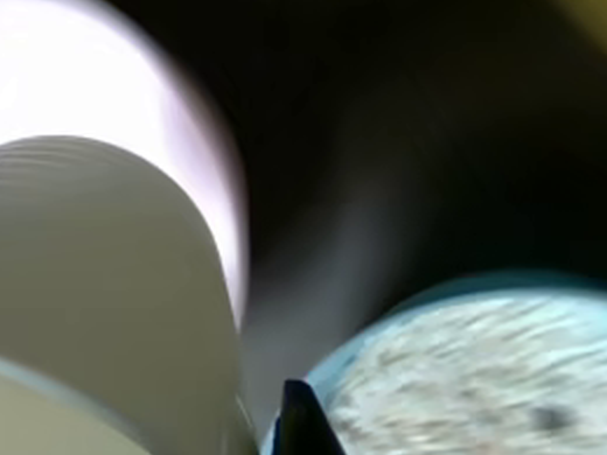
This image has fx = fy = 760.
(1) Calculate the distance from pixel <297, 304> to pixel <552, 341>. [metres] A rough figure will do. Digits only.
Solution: 0.06
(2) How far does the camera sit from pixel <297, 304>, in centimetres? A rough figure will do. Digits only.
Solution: 21
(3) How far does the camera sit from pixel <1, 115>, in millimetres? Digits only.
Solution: 202
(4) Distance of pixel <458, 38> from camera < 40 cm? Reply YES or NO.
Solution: YES
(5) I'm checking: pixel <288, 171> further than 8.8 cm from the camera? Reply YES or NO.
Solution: YES
